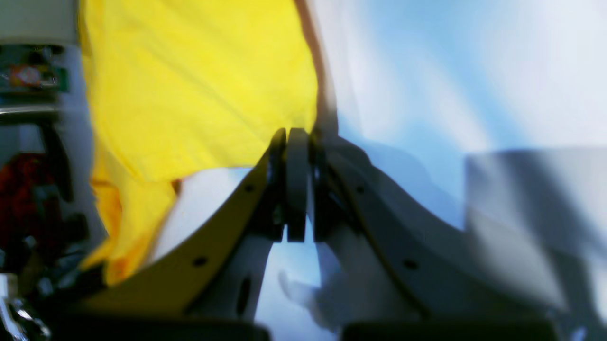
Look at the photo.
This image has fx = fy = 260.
The distance from the camera to point 422,283 is 5.2 cm.
Judging by eye, point 429,298 is 4.9 cm from the camera.
Point 152,297 has a depth from the camera of 4.8 cm.
The direct distance between point 422,283 and point 444,299 works out to 0.4 cm.
Point 158,296 is at a depth of 4.9 cm.
In camera coordinates, point 413,277 has a depth of 5.4 cm.
Relative to the camera, point 411,260 sits at a depth of 5.8 cm.
Point 444,299 sits 4.9 cm from the camera.
